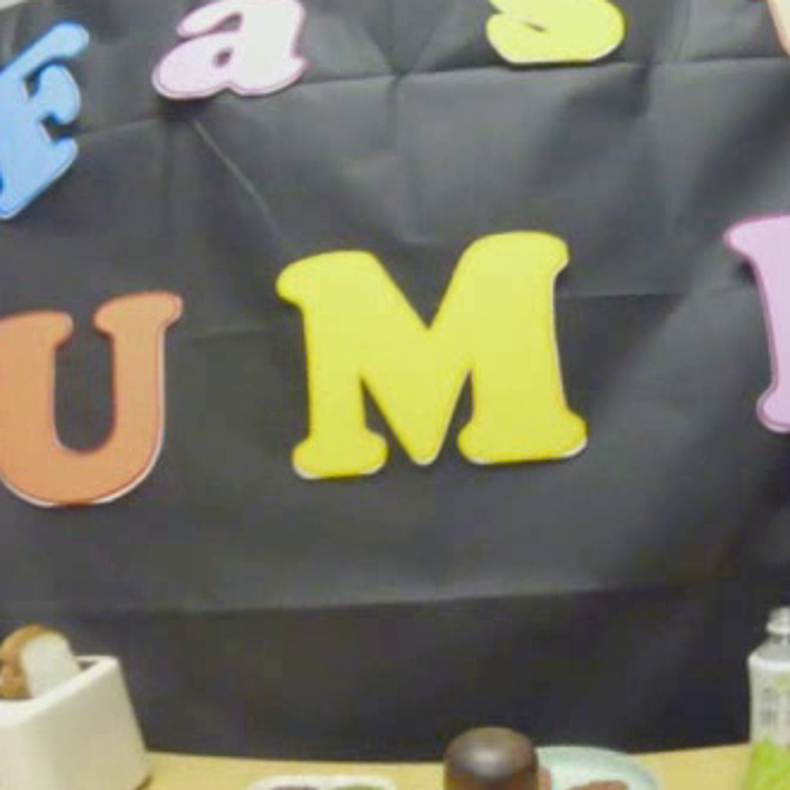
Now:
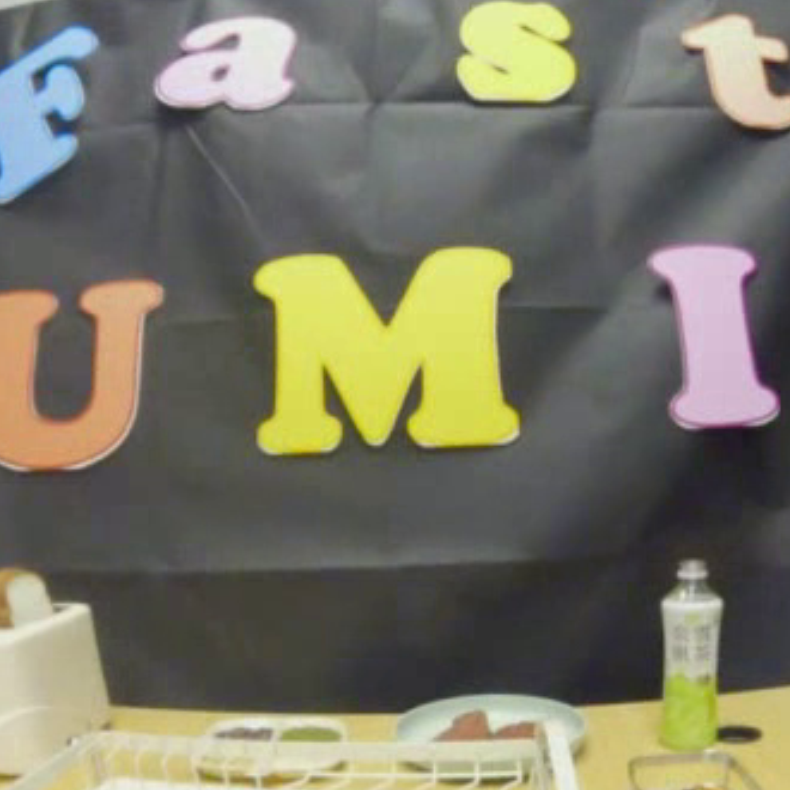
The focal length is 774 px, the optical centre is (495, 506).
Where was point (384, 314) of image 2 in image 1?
[425, 315]
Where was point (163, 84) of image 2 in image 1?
[164, 76]
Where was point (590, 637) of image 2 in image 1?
[671, 671]
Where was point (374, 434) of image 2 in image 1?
[422, 451]
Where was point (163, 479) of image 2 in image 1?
[198, 510]
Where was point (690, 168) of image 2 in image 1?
[764, 128]
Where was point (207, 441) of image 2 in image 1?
[241, 466]
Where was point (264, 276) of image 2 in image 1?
[289, 279]
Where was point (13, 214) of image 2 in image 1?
[18, 229]
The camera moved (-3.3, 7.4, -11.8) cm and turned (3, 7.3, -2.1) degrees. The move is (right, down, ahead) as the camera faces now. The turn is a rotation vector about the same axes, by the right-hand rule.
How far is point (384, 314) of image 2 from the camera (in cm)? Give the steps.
In image 1: (425, 315)
Lens distortion: too large to triangulate
Depth: about 97.0 cm
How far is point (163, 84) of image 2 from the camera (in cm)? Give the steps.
In image 1: (164, 76)
Lens distortion: too large to triangulate
Depth: about 91.0 cm
